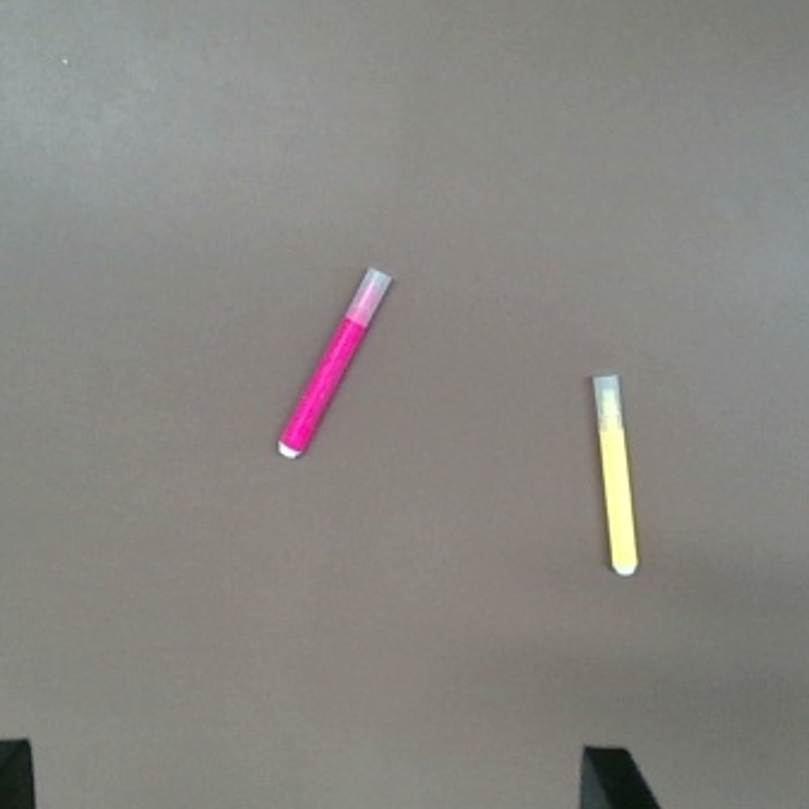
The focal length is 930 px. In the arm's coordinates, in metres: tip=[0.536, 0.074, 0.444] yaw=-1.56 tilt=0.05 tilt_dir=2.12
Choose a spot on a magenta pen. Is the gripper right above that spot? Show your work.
Magenta pen: pixel (342, 346)
Spot straight below the gripper: (382, 423)
Error right in the picture ≈ -0.025 m
Error up in the picture ≈ 0.050 m
Picture right, in the arm's axes = (cos(yaw), sin(yaw)) = (cos(-1.56), sin(-1.56)) = (0.011, -1.000)
Picture up, in the arm's axes = (-sin(yaw), cos(yaw)) = (1.000, 0.011)
Move = error right · picture right + error up · picture up = -0.025 · (0.011, -1.000) + 0.050 · (1.000, 0.011) = (0.050, 0.026) m
New position = tip + move = (0.536, 0.074) + (0.050, 0.026) = (0.586, 0.100) m
Distance to move = √(0.050² + 0.026²) = 0.056 m
Lined up (within 0.02 m)? 0.056 ≥ 0.02, so no
